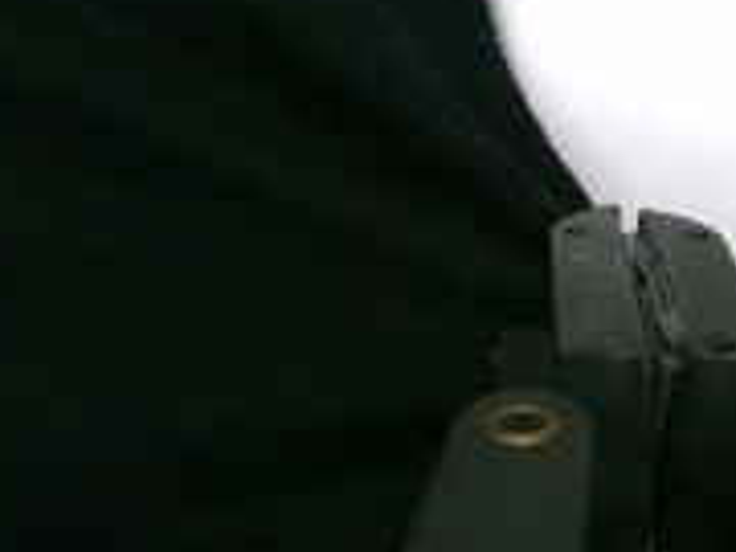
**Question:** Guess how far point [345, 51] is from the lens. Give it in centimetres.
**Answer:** 15.4 centimetres.

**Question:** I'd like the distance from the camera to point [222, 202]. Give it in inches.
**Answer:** 5.9 inches.

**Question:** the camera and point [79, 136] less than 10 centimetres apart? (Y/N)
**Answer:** N.

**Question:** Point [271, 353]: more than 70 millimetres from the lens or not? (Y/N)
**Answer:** Y.

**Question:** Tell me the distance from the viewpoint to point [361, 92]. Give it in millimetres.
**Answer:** 152 millimetres.

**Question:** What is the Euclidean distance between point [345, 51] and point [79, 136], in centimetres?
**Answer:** 4.5 centimetres.

